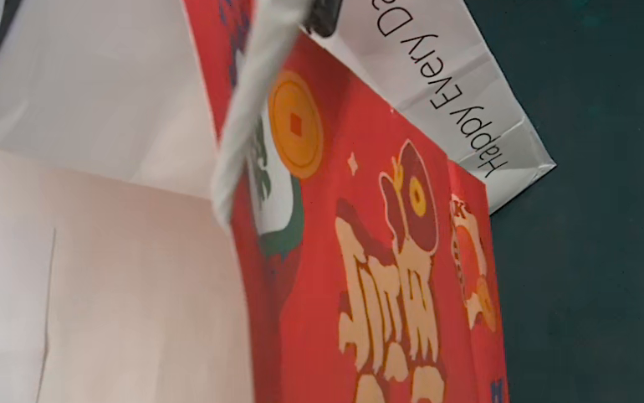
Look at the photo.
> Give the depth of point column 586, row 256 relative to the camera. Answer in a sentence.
Point column 586, row 256 appears at a camera distance of 41.2 cm.
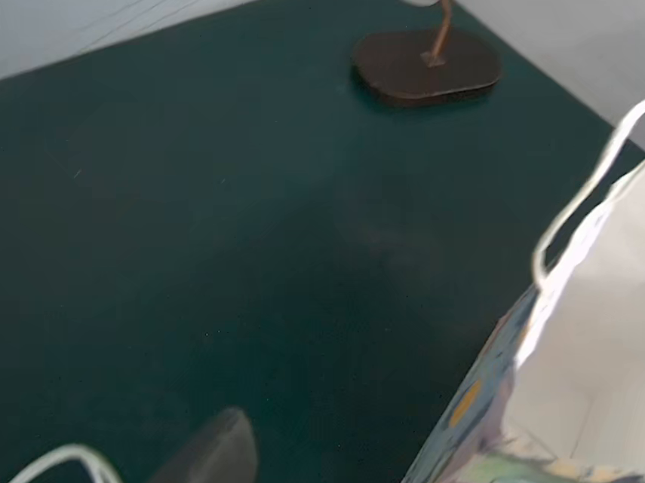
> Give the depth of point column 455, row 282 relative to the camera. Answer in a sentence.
Point column 455, row 282 appears at a camera distance of 49.9 cm.
